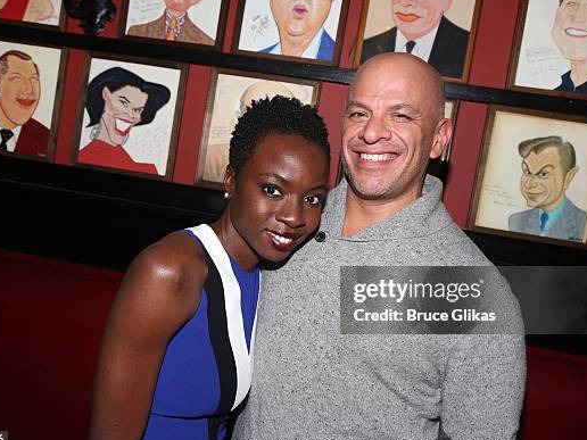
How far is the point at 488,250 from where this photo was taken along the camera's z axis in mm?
2503

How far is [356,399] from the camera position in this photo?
4.57ft

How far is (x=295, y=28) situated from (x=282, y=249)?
1507mm

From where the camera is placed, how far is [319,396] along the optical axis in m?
1.41

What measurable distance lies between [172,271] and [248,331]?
32 centimetres

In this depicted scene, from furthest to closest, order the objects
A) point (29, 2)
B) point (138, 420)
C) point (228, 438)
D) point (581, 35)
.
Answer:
point (29, 2) > point (581, 35) > point (228, 438) > point (138, 420)

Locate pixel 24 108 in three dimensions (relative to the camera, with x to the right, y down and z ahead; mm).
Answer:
(-1317, -546, 2857)

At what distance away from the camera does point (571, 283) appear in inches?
95.1

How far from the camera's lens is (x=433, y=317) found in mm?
1392

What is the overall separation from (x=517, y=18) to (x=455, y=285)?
1.54 metres

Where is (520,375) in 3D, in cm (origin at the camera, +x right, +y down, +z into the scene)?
(50, 34, 130)

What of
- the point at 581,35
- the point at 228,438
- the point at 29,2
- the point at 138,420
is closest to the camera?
the point at 138,420

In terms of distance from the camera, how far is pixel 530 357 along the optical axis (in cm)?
196

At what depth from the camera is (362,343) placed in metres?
1.39

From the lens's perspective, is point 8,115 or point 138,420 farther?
point 8,115

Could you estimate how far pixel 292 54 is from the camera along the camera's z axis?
263cm

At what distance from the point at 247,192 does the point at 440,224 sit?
0.49 metres

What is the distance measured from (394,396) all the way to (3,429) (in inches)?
58.3

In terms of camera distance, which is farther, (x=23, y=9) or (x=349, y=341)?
(x=23, y=9)

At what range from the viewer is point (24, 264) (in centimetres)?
212

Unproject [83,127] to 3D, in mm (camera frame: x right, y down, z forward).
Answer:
(-1006, -441, 2802)

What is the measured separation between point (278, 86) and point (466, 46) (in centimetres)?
82

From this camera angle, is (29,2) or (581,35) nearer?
(581,35)
